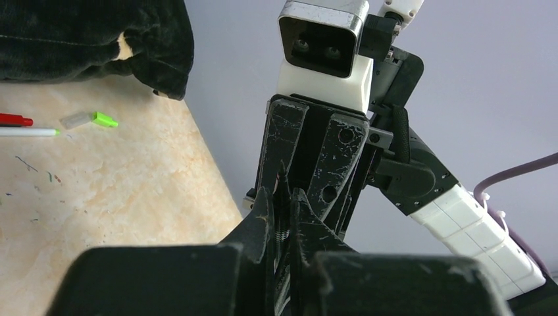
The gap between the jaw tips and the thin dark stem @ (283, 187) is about 1.1 centimeters.
